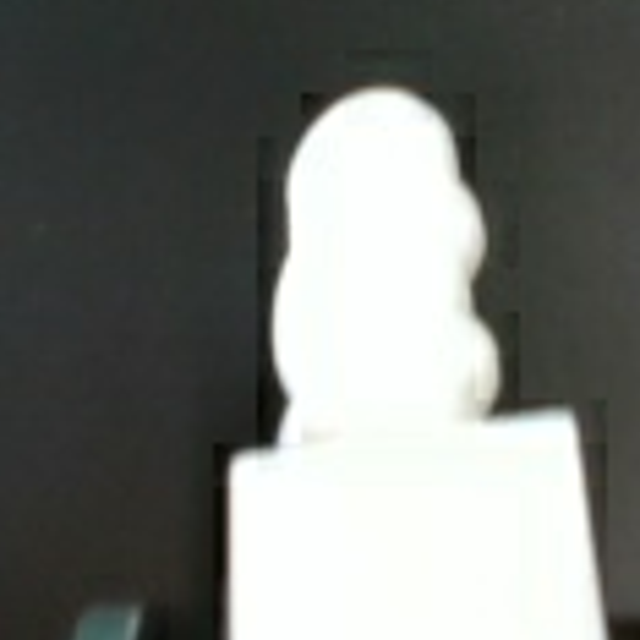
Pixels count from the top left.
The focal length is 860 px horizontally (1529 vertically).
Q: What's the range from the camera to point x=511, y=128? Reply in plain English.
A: Looks like 124 mm.
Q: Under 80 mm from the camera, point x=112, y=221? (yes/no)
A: No.
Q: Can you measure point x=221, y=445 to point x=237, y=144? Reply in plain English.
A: 27 mm or so.
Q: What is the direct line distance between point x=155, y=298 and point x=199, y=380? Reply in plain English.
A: Estimated: 10 mm.
